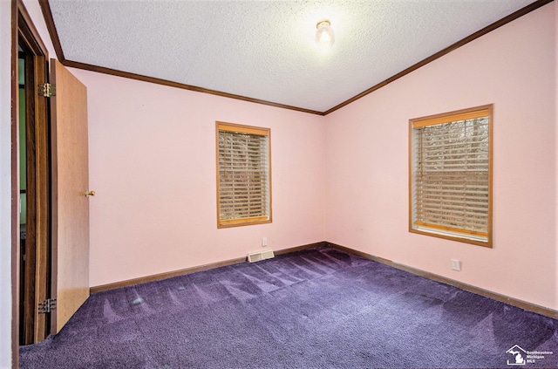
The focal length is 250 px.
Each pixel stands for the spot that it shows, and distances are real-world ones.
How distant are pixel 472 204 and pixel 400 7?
7.07 ft

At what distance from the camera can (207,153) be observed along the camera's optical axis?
11.1ft

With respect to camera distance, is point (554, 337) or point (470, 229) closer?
point (554, 337)

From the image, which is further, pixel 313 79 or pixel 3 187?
pixel 313 79

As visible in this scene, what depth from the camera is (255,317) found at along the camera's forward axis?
7.33 feet

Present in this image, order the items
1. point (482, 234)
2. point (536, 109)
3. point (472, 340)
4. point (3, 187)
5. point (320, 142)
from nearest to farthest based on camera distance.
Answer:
point (3, 187)
point (472, 340)
point (536, 109)
point (482, 234)
point (320, 142)

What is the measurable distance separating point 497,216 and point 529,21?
183cm

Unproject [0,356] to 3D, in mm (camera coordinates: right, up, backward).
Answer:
(-1258, -776, -1127)

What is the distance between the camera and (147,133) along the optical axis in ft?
9.77

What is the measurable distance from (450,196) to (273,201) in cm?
237

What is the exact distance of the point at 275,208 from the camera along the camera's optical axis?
13.2 ft

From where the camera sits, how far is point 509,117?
2424 mm

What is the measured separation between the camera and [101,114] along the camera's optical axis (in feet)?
8.97

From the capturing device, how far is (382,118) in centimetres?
357

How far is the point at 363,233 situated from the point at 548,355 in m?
2.27

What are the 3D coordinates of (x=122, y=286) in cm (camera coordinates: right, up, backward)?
(-177, -115, -282)

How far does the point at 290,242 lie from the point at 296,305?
178 cm

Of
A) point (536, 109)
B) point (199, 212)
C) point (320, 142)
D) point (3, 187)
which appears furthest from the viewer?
point (320, 142)

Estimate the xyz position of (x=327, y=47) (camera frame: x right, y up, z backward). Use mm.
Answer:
(503, 1423, -2594)

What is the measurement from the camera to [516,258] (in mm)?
2387

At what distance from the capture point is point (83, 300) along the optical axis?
2.45 meters

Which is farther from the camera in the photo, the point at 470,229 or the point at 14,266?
the point at 470,229

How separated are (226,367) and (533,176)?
9.98 ft
